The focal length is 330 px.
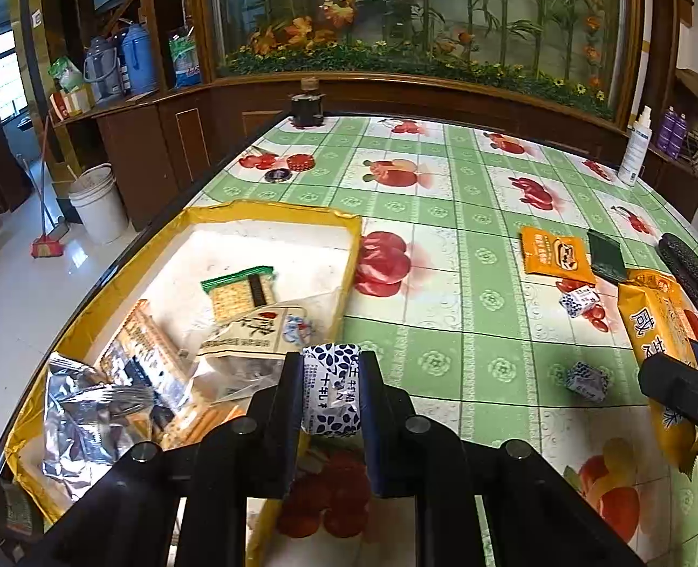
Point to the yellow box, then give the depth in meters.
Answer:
(292, 213), 0.286 meters

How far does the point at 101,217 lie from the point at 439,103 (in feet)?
5.786

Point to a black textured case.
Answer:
[691,275]

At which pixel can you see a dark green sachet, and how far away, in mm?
[607, 256], 300 mm

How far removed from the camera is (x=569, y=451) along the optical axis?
0.552 ft

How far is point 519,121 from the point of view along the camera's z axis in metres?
1.070

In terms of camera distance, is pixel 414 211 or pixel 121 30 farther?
pixel 121 30

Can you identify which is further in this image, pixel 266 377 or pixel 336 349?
pixel 266 377

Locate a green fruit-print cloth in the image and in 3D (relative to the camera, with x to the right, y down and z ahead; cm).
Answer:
(453, 245), at (10.4, -3.7, 31.7)

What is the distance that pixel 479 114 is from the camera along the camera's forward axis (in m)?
1.090

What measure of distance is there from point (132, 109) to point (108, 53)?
1.188ft

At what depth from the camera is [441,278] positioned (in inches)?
11.23

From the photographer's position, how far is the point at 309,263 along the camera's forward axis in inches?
11.55

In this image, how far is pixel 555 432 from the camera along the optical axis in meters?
0.180

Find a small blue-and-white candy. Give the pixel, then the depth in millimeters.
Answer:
(332, 388), 113 millimeters

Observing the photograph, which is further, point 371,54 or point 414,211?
point 371,54

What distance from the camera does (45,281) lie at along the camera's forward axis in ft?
4.295

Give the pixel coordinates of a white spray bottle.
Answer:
(637, 148)

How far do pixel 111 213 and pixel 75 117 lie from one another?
602 mm

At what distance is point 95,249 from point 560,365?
2.078 meters

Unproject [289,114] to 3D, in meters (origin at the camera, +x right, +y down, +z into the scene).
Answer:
(-0.117, -0.342, 0.605)

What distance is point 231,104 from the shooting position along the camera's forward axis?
47.20 inches

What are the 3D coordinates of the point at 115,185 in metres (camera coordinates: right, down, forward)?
(-1.269, -0.534, 1.436)
